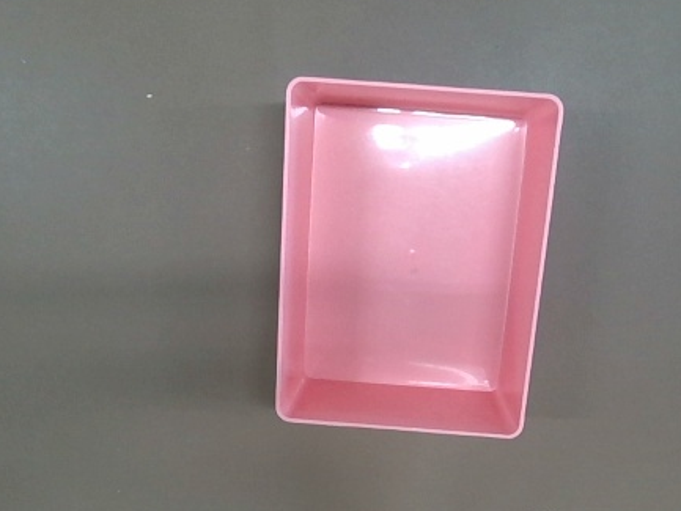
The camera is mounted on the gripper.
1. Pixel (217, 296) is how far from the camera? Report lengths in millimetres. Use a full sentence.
From the look of it, pixel (217, 296) is 683 mm from the camera.
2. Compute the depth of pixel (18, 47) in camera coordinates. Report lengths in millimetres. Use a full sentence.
From the lens, pixel (18, 47) is about 668 mm away.
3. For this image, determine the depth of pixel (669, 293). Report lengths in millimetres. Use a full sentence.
From the look of it, pixel (669, 293) is 628 mm from the camera.
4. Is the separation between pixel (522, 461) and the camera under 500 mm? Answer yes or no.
No.
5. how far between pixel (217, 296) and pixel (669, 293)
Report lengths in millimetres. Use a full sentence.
Between pixel (217, 296) and pixel (669, 293), the distance is 492 mm.
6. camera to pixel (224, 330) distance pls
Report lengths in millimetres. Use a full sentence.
From where the picture was taken, pixel (224, 330) is about 688 mm away.
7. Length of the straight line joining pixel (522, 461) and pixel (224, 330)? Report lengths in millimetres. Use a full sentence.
distance from pixel (522, 461) to pixel (224, 330) is roughly 373 mm
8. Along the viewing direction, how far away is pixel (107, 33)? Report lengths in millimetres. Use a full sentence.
The distance between the lens and pixel (107, 33) is 655 mm.
